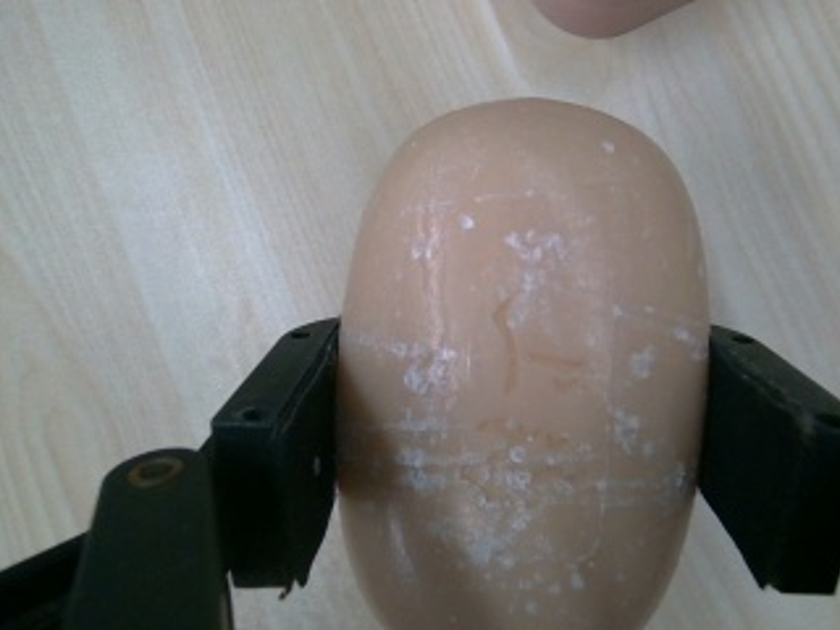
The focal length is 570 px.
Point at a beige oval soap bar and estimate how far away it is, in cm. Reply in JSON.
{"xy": [523, 368], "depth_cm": 7.2}
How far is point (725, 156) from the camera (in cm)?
15.8
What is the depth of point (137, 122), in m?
0.164
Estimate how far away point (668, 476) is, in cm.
7.7
